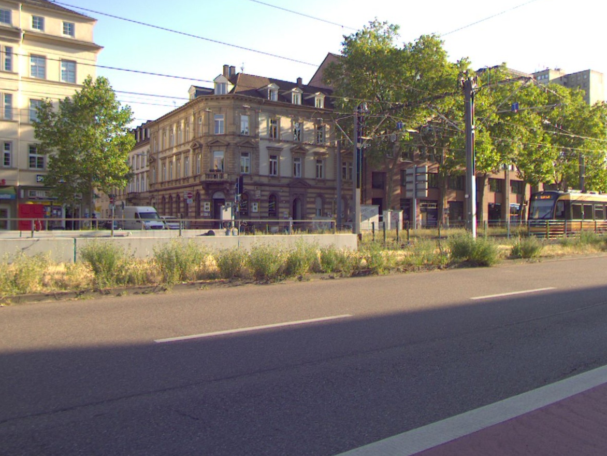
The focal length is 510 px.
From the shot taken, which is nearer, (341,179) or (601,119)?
(341,179)

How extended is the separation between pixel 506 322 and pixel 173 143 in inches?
2144

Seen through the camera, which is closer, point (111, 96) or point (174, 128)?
point (111, 96)

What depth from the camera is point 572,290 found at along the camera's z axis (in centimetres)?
1052

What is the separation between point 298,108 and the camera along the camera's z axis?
5574 centimetres

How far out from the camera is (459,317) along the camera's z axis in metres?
7.63

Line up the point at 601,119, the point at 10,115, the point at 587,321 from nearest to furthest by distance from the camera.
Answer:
the point at 587,321
the point at 10,115
the point at 601,119

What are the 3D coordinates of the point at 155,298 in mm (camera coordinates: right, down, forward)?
(-2436, 1104, 8187)

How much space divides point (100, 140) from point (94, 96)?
3.26m

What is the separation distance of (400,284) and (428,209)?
62.1 m

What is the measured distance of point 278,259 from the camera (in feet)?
34.5

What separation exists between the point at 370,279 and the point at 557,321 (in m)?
4.10

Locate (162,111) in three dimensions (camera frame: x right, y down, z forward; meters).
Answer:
(-16.81, -13.23, 58.82)

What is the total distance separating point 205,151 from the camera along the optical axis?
50618 millimetres

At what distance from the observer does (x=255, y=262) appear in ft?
34.2

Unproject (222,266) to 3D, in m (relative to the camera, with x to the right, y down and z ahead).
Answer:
(-1.62, 0.73, 10.03)

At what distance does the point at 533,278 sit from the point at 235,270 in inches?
265

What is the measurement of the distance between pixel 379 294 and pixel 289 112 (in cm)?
4779

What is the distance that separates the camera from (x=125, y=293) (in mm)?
8335

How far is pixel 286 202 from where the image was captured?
180ft

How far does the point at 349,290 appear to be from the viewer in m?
9.51

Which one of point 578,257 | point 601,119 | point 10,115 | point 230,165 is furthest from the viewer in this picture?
point 601,119

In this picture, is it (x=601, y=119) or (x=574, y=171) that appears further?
(x=601, y=119)
